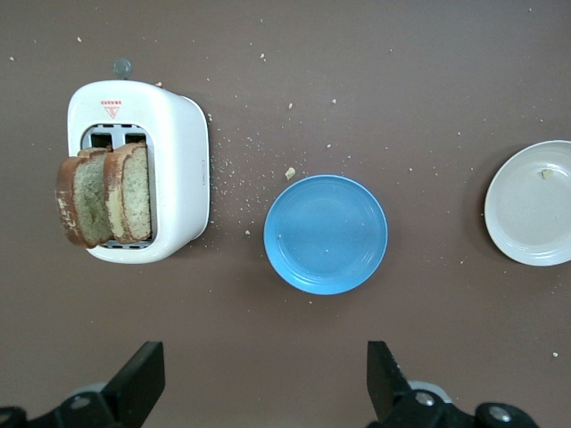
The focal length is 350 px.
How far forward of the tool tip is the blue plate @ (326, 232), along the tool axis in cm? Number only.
40.8
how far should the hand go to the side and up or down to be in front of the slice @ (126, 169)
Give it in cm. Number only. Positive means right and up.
-15.6, 9.4
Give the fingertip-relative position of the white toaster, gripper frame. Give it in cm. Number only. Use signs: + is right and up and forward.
-19.1, 16.1, 24.5
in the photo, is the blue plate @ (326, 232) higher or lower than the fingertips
higher
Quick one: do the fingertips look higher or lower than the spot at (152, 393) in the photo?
higher
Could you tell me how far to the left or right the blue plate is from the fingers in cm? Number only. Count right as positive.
7.1
